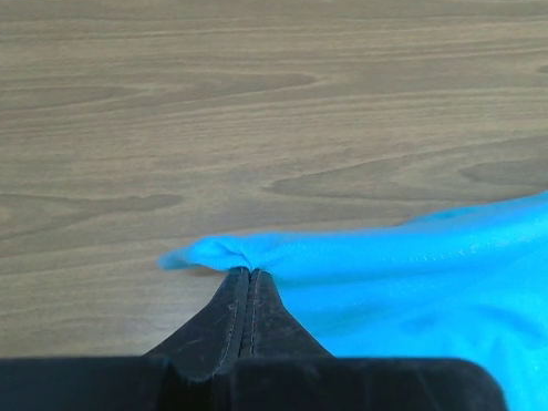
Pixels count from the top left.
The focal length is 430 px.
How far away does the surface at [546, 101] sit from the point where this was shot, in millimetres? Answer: Around 284 millimetres.
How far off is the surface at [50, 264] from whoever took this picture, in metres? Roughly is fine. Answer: Close to 0.25 metres.
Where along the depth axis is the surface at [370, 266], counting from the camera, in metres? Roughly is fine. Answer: Somewhere near 0.22 metres.
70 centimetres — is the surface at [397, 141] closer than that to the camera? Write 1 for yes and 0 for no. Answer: 1
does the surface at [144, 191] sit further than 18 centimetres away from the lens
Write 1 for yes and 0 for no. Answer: 1
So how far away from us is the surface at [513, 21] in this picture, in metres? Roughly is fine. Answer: Maybe 0.30 metres.
